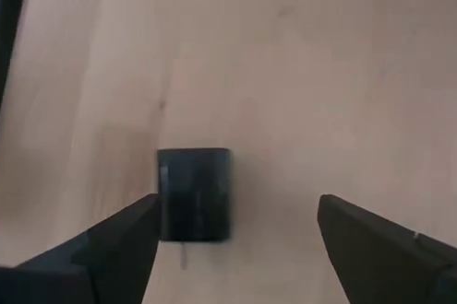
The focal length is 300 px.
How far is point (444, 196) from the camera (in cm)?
13.7
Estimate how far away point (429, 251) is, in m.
0.064
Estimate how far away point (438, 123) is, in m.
0.138
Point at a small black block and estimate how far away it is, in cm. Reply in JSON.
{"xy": [195, 194], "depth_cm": 11.6}
